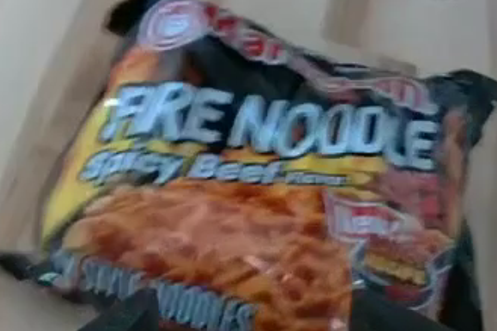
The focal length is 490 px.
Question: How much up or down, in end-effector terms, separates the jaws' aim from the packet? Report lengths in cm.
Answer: Up 1.8 centimeters

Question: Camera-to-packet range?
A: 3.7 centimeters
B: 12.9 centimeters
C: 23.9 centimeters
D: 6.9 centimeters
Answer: B: 12.9 centimeters

